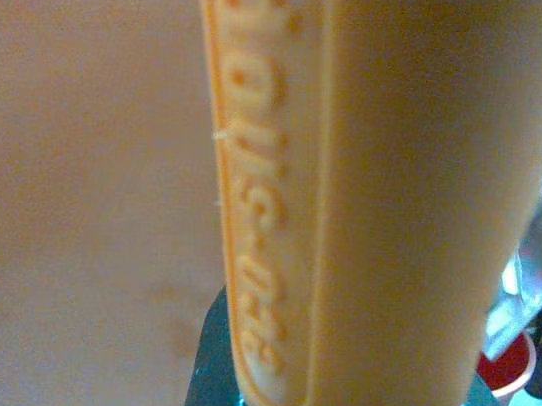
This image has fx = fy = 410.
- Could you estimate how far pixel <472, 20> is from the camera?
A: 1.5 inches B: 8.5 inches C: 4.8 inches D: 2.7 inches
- A
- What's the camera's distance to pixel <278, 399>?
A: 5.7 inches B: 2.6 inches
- B
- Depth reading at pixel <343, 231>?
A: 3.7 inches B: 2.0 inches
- B
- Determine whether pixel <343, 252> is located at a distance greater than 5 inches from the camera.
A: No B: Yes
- A
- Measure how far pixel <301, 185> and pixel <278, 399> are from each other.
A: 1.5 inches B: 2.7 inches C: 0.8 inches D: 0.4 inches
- A
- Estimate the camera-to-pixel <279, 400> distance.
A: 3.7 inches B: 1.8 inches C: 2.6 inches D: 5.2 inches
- C
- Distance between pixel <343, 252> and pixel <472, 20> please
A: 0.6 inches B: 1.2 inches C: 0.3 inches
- B
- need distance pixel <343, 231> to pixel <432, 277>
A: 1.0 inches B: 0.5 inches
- B
